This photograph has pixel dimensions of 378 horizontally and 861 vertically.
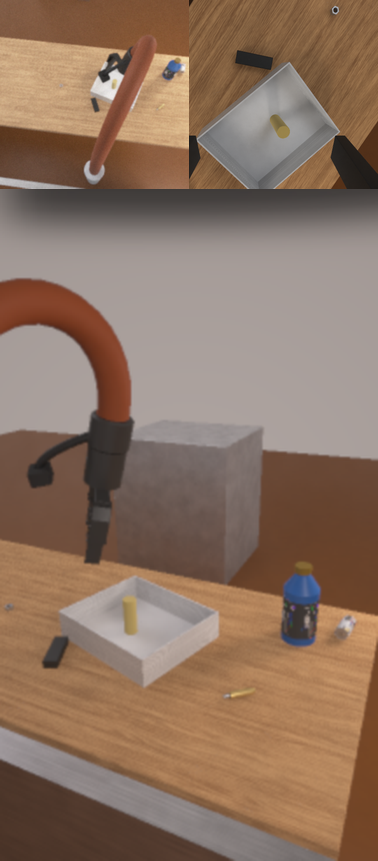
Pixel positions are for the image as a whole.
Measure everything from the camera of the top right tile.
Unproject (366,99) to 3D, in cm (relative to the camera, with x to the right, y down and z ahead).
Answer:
(21.7, 1.3, 41.7)

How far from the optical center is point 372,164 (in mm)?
1363

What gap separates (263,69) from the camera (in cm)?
32.5

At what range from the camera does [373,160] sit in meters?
1.358

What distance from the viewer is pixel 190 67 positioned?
282 mm

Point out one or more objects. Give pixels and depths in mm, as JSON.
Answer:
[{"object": "block", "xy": [253, 60], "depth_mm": 300}, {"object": "cylinder", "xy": [279, 126], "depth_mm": 281}, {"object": "nut", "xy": [336, 9], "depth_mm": 346}, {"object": "bin", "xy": [256, 137], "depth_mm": 345}]

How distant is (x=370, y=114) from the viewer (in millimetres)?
429

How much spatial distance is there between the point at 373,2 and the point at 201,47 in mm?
412

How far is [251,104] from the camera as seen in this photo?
1.075 feet

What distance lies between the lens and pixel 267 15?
308 mm

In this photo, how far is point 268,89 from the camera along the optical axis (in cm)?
33.3

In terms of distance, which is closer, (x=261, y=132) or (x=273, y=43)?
(x=273, y=43)

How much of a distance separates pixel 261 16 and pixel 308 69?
0.517 feet

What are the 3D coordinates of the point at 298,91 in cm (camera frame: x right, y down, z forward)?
(3.5, -0.7, 35.5)

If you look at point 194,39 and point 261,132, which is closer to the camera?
point 194,39

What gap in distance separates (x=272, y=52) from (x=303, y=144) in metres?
0.235

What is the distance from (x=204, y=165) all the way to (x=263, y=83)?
237 mm
